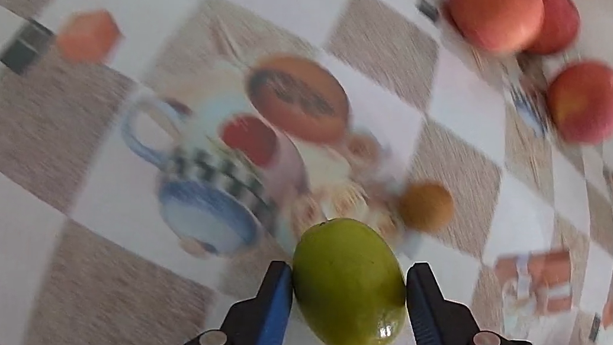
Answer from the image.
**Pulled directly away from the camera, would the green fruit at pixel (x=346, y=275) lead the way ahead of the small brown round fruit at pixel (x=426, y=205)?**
no

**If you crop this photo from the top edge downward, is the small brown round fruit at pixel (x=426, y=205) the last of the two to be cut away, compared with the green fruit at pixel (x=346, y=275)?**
no

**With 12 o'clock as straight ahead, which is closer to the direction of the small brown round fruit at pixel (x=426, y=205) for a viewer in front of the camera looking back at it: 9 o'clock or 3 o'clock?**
9 o'clock

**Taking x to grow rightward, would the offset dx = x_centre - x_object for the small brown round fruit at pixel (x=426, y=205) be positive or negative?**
negative

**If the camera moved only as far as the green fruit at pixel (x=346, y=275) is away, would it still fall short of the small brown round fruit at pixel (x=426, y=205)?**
yes

